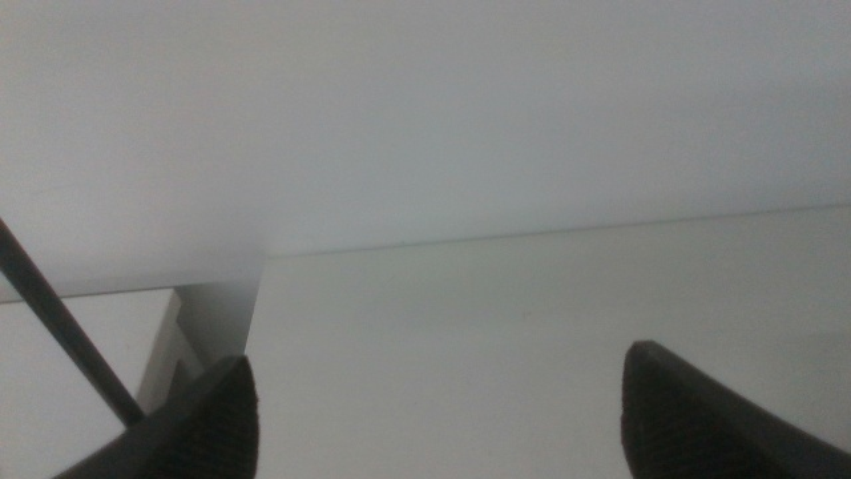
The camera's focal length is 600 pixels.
Are my fingertips within 0.2 m of the dark rod at (19,268)?
no
